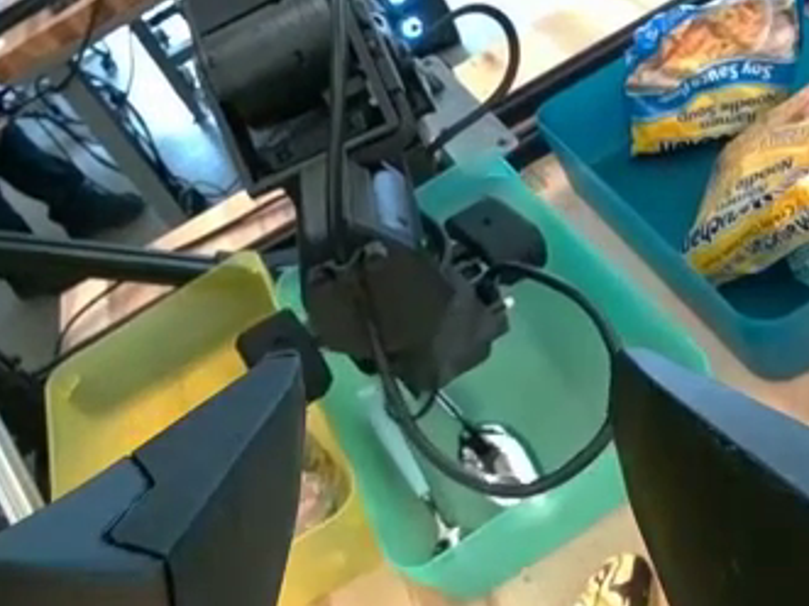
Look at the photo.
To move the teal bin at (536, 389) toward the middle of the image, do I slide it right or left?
left

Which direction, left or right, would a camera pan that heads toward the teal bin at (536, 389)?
right

